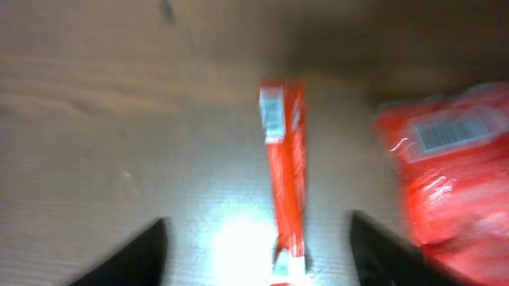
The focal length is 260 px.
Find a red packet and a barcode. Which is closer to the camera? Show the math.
Red packet: at (281, 94), depth ≈ 18.1 cm
Barcode: at (446, 134), depth ≈ 14.3 cm
Depths: 14.3 < 18.1
Closer: barcode
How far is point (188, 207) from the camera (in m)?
0.206
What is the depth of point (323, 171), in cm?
18.7
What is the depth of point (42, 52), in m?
0.213
